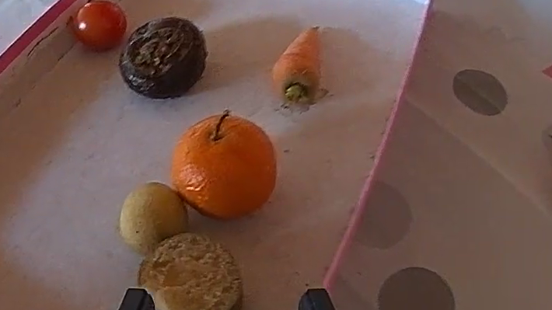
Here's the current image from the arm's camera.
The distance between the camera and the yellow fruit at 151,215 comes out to 16.9 cm.
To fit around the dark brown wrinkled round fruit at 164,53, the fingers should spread 4.1 cm.
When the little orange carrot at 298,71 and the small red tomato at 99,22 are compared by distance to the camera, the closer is the little orange carrot.
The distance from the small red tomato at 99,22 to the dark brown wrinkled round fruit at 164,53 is 5.4 cm.
